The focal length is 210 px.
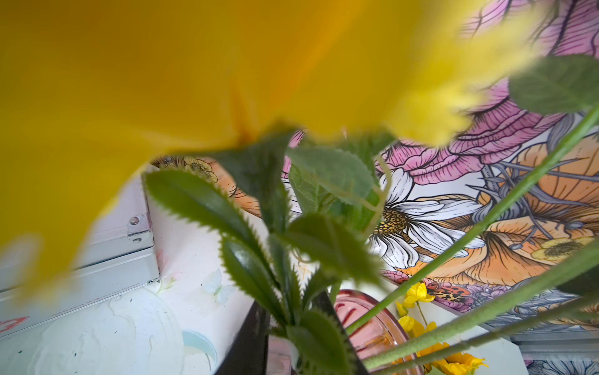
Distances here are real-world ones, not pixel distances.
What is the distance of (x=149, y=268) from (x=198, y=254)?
0.312 ft

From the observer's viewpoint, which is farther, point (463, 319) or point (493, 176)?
point (493, 176)

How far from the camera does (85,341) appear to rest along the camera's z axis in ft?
0.755

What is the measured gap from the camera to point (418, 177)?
0.263 meters

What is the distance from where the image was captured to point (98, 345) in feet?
0.762

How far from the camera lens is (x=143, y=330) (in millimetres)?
254

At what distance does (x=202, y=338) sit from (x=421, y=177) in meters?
0.339

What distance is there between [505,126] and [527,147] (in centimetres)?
3.6

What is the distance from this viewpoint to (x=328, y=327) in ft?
0.228

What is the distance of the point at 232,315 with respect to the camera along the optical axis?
11.79 inches

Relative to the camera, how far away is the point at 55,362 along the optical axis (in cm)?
21.4

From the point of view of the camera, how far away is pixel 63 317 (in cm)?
23.1

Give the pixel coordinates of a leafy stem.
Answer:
(280, 257)

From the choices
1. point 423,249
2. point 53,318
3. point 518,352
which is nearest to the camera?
point 53,318

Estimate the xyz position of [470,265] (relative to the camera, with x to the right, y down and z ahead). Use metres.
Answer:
(0.308, 0.136, 0.365)

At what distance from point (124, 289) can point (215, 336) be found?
0.407 ft

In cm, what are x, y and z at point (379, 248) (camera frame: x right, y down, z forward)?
(16.1, 11.7, 39.1)

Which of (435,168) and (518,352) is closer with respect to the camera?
(435,168)
